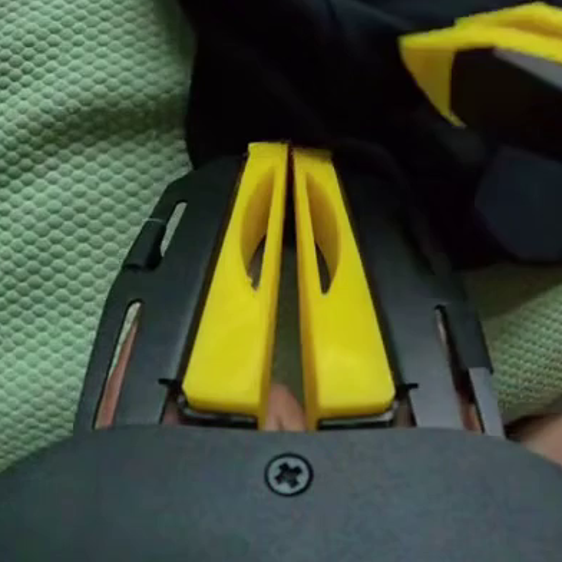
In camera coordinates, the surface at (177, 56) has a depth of 156 mm.
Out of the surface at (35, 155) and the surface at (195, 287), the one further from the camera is the surface at (35, 155).
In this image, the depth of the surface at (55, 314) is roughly 163 mm.
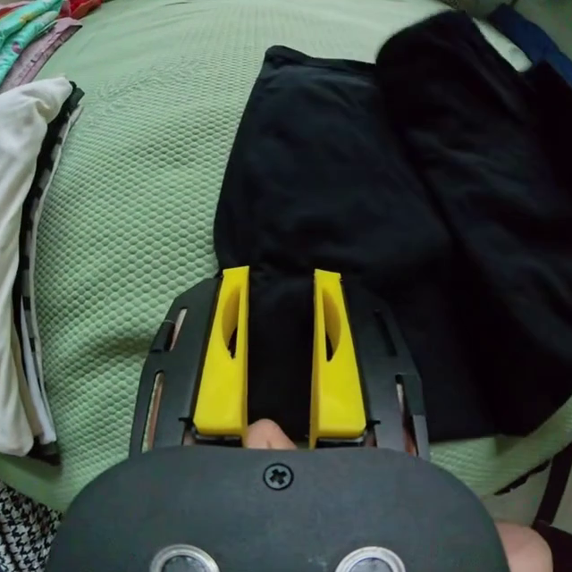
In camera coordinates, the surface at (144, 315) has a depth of 145 mm.
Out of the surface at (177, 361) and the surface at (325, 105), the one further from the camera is the surface at (325, 105).
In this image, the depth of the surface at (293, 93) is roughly 184 mm.
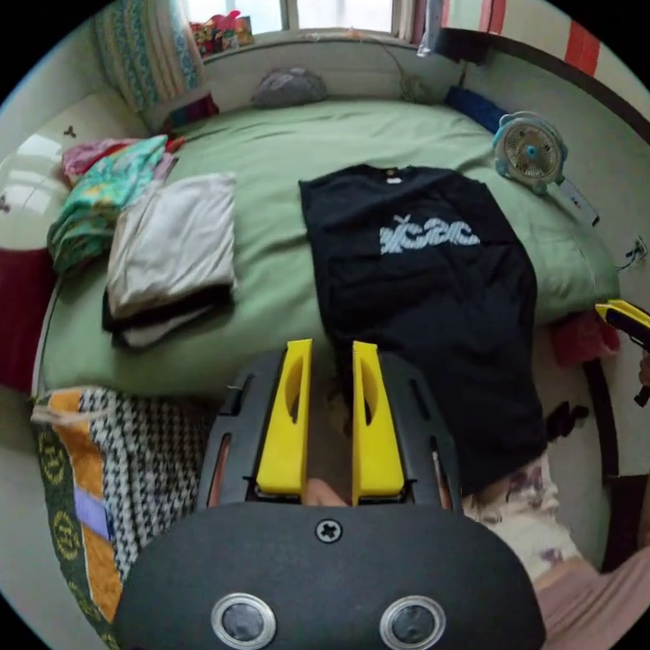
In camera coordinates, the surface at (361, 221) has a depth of 435 mm.
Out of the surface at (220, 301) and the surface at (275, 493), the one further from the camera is the surface at (220, 301).
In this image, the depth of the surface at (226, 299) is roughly 365 mm.
